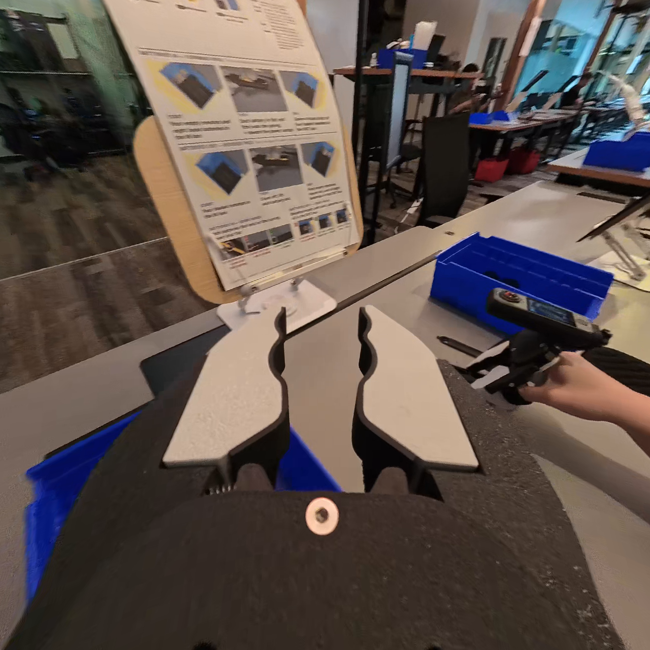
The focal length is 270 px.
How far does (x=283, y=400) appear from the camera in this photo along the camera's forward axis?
3.03 inches

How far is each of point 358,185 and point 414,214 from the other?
2.302ft

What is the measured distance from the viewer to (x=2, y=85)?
3.772 m

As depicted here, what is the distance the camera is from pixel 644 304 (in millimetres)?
699

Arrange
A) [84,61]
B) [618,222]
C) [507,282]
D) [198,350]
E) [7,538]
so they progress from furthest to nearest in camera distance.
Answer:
[84,61]
[618,222]
[507,282]
[198,350]
[7,538]

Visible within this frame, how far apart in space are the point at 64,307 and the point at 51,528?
206.7 cm

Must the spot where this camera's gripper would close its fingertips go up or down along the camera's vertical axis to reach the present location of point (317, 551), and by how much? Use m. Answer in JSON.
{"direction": "down", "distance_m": 0.045}

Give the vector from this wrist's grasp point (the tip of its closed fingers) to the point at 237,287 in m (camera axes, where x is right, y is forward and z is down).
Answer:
(-0.130, 0.264, -0.049)

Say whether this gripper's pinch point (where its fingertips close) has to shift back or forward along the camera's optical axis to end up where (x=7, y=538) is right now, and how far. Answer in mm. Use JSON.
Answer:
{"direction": "forward", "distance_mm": 146}

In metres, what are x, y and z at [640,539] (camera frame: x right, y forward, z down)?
(0.352, 0.304, 0.239)

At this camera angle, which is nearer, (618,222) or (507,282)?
(507,282)

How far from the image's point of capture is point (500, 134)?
3676mm

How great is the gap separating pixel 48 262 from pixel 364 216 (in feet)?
8.846

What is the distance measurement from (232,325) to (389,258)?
48.2 cm

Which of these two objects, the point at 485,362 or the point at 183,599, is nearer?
the point at 183,599

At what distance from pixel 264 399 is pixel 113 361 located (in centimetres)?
53.1

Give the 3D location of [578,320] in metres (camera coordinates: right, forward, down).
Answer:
(0.302, 0.325, -0.005)

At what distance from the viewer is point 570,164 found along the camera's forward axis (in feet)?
5.114

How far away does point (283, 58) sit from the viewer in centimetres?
39.8

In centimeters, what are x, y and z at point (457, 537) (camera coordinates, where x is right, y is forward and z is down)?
(2.3, 4.7, 3.7)

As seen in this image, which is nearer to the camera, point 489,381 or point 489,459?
point 489,459

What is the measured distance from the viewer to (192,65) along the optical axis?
32.8 cm

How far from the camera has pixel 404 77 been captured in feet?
2.972

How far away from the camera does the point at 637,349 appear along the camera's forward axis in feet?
1.753

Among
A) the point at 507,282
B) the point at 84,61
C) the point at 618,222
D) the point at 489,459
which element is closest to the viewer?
the point at 489,459

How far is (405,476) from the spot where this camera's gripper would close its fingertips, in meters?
0.096

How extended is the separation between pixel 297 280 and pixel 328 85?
0.346m
